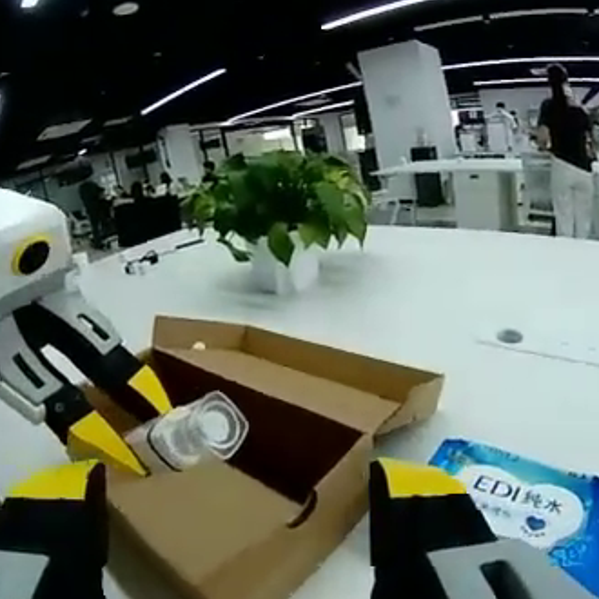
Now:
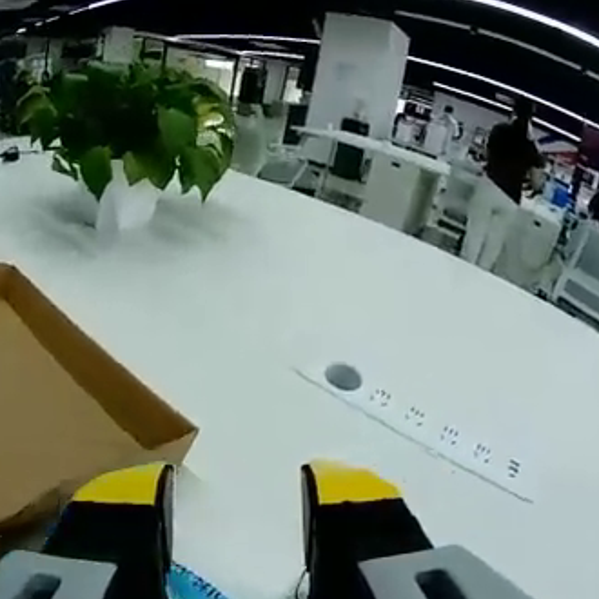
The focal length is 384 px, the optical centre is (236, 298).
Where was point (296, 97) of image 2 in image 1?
[361, 143]
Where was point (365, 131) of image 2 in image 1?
[434, 154]
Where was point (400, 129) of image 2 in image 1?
[463, 141]
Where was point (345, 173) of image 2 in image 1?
[431, 201]
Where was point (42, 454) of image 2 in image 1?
[363, 408]
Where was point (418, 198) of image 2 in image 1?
[504, 202]
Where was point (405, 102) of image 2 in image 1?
[458, 112]
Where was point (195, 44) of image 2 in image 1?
[248, 122]
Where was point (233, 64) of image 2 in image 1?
[289, 130]
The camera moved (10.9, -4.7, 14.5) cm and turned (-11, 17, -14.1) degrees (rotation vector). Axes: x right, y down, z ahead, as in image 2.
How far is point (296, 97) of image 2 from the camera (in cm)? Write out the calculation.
Same point in image 1: (361, 143)
Lens distortion: too large to triangulate
Estimated depth ≈ 529.4 cm
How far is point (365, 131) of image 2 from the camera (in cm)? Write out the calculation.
Same point in image 1: (434, 154)
Lens distortion: too large to triangulate
Estimated depth ≈ 456.3 cm
